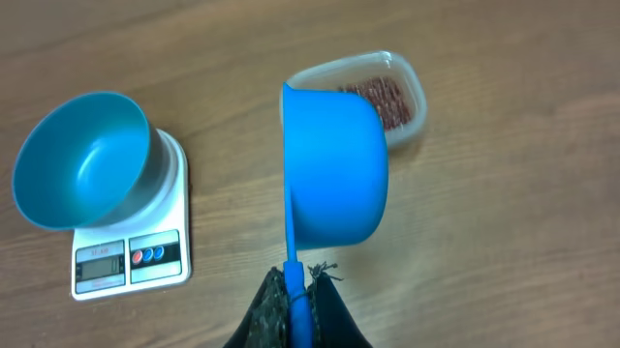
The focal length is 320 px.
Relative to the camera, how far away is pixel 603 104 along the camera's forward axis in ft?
1.25

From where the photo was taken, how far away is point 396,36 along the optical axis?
468 mm

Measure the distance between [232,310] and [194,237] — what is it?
0.10 metres

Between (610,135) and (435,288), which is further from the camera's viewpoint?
(610,135)

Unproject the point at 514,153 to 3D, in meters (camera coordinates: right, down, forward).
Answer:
(0.251, -0.023, 0.377)

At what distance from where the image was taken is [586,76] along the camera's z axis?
0.40 metres

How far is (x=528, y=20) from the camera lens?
44.3 centimetres

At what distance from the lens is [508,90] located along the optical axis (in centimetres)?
40.8

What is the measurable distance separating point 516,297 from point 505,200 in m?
0.10

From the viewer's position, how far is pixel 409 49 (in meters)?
0.46

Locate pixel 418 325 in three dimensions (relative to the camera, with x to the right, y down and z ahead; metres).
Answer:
(0.116, 0.160, 0.326)

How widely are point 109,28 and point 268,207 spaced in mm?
475

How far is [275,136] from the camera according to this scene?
436 mm

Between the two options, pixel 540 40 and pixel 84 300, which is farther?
pixel 540 40

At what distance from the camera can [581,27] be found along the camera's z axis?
42.6 centimetres

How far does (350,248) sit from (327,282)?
295 mm

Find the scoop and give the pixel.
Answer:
(334, 164)

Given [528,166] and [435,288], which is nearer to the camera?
[435,288]
